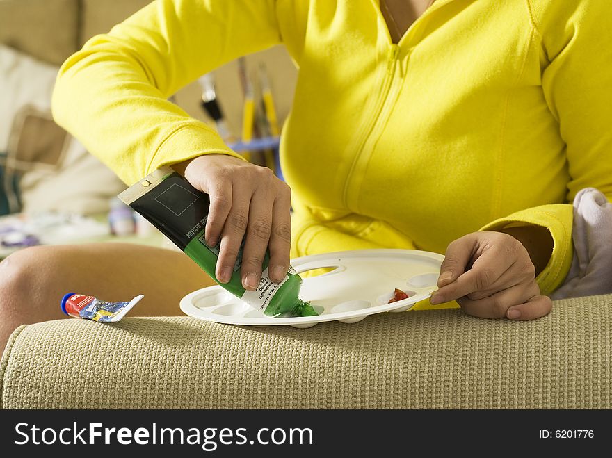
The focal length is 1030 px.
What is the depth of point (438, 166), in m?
1.455
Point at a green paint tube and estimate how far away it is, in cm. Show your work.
Position in the image: (190, 238)
Opposite edges: (138, 182), (309, 315)
Apparent size = √((309 - 138)² + (315 - 182)²) = 217 px
Actual size ≈ 24.4 cm
Depth = focal length × actual size / apparent size = 1030 × 24.4 / 217 = 115.8 cm
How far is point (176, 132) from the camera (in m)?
1.297
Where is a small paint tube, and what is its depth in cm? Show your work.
Position in the image: (96, 307)
Opposite edges: (61, 306), (137, 303)
Apparent size = √((137 - 61)² + (306 - 303)²) = 76 px
Actual size ≈ 9.1 cm
Depth = focal length × actual size / apparent size = 1030 × 9.1 / 76 = 123.3 cm
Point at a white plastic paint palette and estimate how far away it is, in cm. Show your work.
Position in the image: (334, 289)
Opposite edges: (184, 312), (439, 270)
Apparent size = √((439 - 184)² + (312 - 270)²) = 258 px
Actual size ≈ 32.2 cm
Depth = focal length × actual size / apparent size = 1030 × 32.2 / 258 = 128.6 cm
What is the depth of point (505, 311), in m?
1.173
